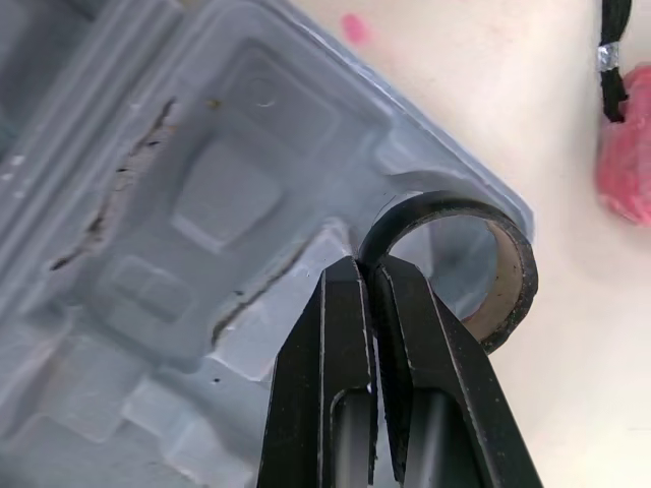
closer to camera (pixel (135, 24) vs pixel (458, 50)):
Pixel (135, 24).
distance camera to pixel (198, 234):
12.0 cm.
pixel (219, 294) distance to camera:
12.3 cm.
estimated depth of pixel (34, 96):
10.3 cm.
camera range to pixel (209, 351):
12.5 cm.
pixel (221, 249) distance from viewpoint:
12.2 cm.
